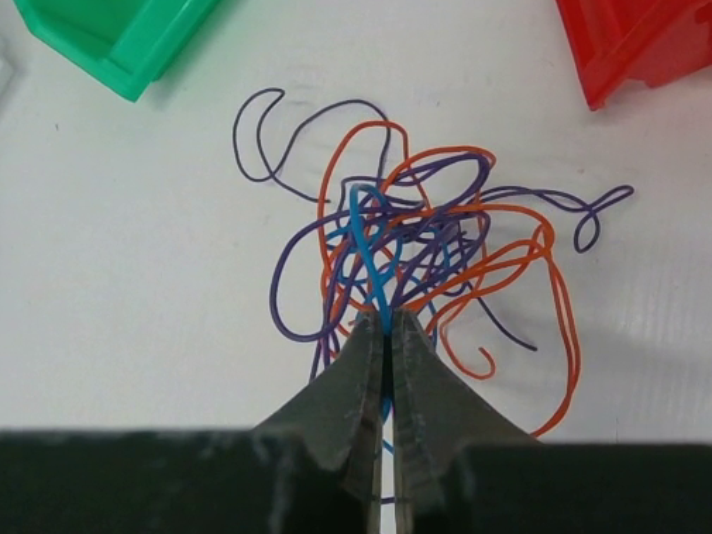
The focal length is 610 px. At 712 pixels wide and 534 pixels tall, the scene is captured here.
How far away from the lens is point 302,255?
338 mm

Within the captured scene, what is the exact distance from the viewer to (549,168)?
27.2cm

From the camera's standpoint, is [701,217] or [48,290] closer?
[701,217]

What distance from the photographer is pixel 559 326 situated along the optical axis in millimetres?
261

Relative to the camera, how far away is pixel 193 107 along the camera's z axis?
0.400 m

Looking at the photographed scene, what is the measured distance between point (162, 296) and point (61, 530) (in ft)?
1.227

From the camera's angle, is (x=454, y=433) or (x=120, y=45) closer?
(x=454, y=433)

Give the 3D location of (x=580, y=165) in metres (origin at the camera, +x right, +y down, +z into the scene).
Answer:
(0.101, -0.045, 0.265)

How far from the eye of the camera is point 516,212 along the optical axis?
277 mm

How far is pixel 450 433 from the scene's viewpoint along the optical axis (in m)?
0.076

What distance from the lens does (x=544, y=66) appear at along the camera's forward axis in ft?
0.916

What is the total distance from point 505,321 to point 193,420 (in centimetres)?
19.6

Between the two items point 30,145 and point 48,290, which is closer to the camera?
point 48,290

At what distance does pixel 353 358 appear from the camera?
10.9cm

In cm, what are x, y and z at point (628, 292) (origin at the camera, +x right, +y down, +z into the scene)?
(11.4, 1.1, 24.7)

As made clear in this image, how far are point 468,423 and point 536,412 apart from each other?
0.640ft
